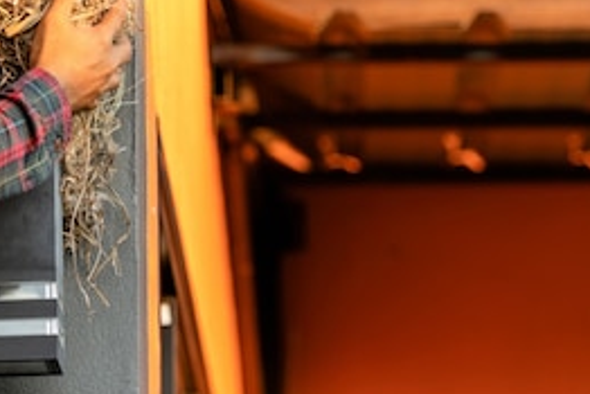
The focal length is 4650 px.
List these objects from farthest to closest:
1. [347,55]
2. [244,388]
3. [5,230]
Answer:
[244,388] > [347,55] > [5,230]

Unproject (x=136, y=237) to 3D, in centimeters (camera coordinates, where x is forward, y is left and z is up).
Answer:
(705, 24, -6)

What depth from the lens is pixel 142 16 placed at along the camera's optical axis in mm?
7332

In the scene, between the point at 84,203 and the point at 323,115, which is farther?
the point at 323,115

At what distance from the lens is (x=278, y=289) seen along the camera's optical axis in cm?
1538

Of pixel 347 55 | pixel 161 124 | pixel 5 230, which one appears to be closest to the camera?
pixel 5 230

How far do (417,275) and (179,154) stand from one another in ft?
19.0

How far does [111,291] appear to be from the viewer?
23.0 feet

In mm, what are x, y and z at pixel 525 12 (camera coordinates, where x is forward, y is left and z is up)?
(15928, -789, 632)

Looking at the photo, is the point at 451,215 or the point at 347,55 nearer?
the point at 347,55

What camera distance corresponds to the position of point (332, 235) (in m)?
15.6

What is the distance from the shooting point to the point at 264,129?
13.3 meters

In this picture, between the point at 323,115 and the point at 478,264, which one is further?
the point at 478,264

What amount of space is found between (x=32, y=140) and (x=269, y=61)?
596cm

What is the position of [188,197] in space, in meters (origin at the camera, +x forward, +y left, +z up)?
(10.54, 0.24, 0.00)

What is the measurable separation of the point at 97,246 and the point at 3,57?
37cm

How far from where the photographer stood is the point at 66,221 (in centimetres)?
689

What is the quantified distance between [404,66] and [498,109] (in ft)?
3.54

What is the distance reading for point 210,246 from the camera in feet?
40.1

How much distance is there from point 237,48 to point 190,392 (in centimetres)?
164

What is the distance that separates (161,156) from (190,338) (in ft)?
6.44

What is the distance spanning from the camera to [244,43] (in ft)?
40.6

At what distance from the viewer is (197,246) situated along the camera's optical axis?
11.1 meters
